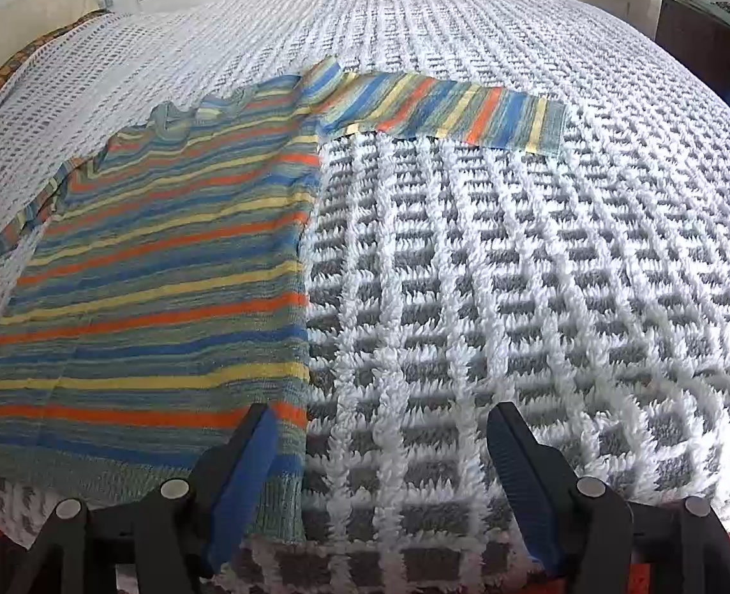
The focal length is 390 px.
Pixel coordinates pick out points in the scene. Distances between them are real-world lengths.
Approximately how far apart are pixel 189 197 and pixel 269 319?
0.227 metres

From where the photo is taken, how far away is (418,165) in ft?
1.280

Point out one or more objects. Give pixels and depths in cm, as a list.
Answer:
- striped sweater (170, 266): 35.0 cm

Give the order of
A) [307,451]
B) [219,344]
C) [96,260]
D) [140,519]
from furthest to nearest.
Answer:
[96,260], [219,344], [307,451], [140,519]

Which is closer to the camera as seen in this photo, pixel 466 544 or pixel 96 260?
pixel 466 544

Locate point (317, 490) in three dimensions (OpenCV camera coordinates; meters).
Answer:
(-0.028, 0.110, 0.202)

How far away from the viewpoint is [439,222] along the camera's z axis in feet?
1.093

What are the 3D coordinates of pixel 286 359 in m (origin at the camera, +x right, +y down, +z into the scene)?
(-0.054, 0.043, 0.263)

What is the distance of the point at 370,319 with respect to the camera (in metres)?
0.283

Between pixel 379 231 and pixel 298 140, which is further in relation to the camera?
pixel 298 140

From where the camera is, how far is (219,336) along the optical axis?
288 millimetres

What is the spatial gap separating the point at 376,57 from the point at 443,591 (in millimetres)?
720

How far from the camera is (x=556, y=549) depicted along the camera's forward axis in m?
0.061

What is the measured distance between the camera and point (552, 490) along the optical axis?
73mm

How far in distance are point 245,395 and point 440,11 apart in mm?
973

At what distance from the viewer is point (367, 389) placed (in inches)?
9.67

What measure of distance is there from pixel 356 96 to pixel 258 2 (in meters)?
1.216

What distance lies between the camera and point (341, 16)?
82.6 centimetres
